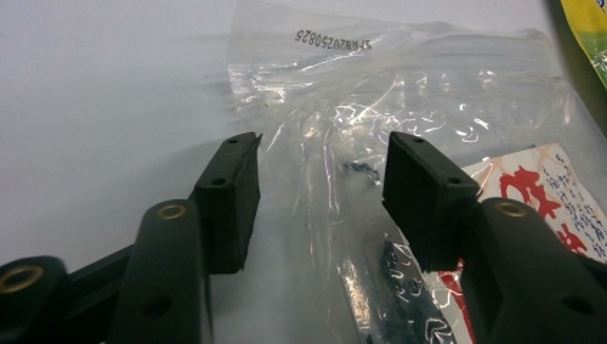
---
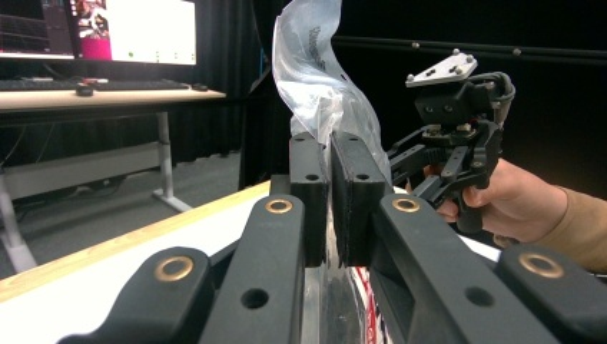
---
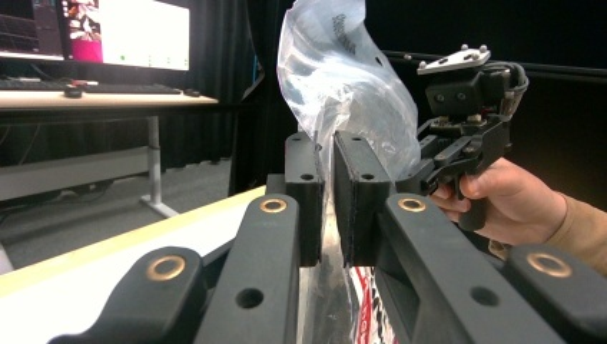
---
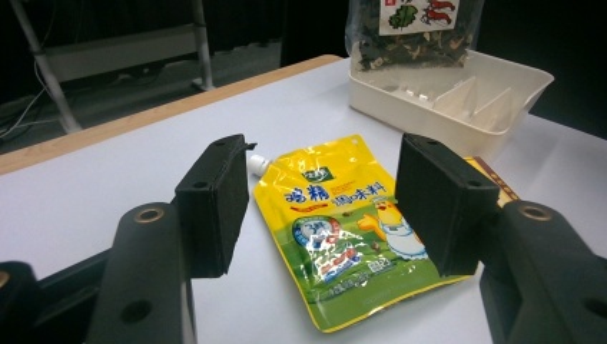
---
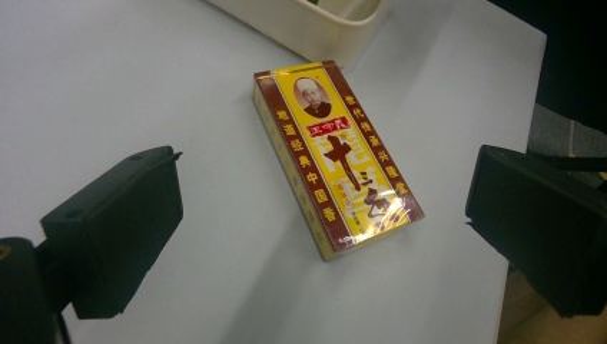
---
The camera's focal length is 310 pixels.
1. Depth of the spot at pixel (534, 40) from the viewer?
~13.0 in
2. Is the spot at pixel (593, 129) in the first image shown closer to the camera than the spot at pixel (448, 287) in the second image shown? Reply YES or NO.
NO
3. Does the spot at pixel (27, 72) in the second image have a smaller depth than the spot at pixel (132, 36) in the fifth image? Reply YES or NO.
NO
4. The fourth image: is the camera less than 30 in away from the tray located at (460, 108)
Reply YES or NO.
YES
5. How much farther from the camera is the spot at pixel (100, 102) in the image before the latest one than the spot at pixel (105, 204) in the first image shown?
65.0 in
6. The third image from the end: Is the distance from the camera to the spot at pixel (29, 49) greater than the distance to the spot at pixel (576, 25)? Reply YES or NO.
YES
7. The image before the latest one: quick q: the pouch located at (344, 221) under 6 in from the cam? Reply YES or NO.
NO
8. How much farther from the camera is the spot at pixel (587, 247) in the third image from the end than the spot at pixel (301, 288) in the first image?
7.2 in
